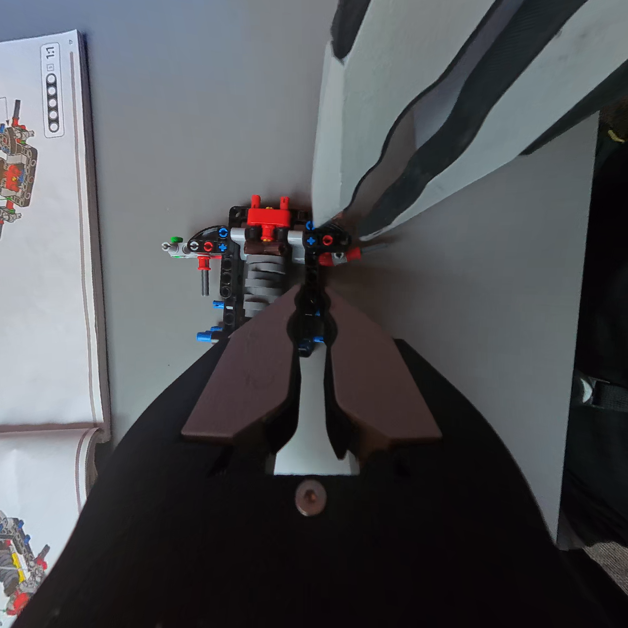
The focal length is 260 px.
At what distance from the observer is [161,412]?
7.0 centimetres

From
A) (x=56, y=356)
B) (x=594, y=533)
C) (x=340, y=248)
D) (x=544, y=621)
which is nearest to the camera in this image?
(x=544, y=621)

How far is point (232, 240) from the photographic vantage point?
0.146 m

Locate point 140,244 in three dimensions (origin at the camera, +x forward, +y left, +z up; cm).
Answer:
(17.5, 11.6, 4.6)

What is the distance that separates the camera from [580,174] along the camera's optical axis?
0.154 meters

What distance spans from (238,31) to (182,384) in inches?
8.81

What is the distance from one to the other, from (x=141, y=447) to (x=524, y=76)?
0.438 feet

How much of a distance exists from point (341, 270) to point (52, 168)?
0.204 metres

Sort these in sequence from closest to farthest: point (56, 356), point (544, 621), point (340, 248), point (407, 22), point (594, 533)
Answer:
point (544, 621)
point (407, 22)
point (340, 248)
point (56, 356)
point (594, 533)

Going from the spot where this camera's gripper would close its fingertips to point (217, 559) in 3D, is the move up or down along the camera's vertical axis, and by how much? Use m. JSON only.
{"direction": "down", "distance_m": 0.055}

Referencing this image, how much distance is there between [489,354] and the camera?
158 millimetres

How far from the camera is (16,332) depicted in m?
0.176

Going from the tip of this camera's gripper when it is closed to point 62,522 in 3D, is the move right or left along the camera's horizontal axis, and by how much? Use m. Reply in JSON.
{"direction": "left", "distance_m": 0.156}

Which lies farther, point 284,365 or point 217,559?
point 284,365

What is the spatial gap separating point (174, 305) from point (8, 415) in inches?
5.26

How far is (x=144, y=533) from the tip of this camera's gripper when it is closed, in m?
0.123

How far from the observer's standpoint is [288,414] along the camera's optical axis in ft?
0.235

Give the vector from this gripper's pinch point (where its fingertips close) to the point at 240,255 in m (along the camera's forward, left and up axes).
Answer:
(0.001, 0.043, 0.019)

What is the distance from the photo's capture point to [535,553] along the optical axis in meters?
0.046

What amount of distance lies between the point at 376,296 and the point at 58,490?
230mm

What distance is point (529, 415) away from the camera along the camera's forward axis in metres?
0.156

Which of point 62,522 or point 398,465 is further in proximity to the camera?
point 62,522

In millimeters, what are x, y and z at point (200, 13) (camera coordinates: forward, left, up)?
(172, 74, 197)

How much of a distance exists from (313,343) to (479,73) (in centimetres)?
12.6

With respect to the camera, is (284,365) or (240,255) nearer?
(284,365)

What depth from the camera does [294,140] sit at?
0.168m

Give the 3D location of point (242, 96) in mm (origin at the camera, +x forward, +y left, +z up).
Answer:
(170, 46, 140)
